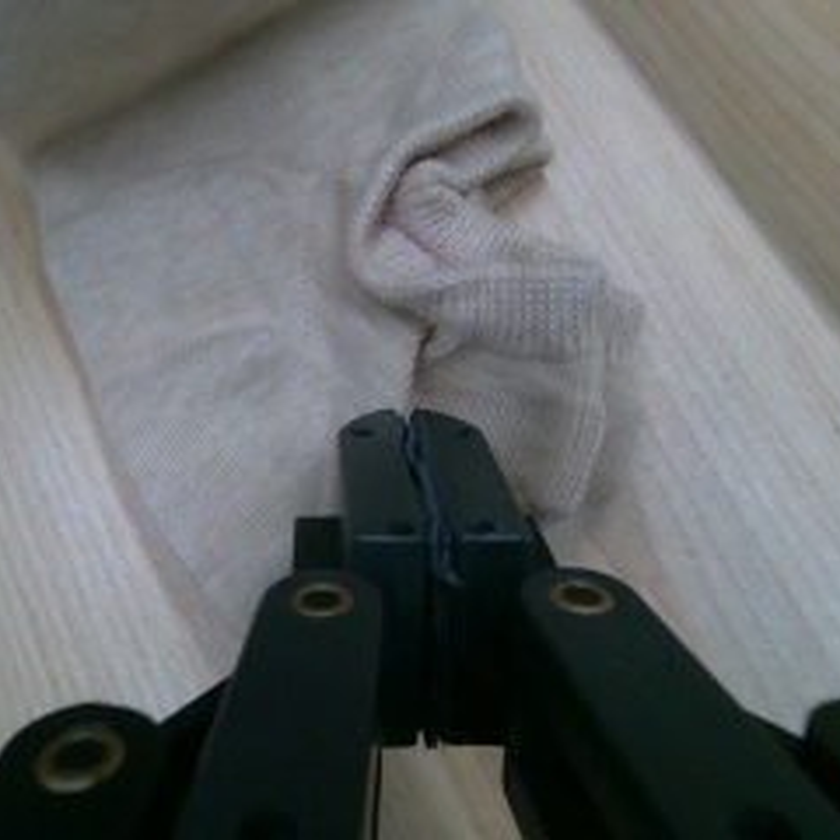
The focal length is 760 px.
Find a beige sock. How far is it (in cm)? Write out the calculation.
Position in the image: (295, 278)
Endpoints: (74, 330), (534, 107)
Apparent size = √((534 − 74)² + (330 − 107)²) = 511 px
Physical size ≈ 8.3 cm
Distance from the camera = focal length × physical size ÷ apparent size = 760 × 8.3 ÷ 511 = 12.3 cm
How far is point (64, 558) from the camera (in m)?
0.119
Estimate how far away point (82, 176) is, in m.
0.137
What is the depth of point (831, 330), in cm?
11.8
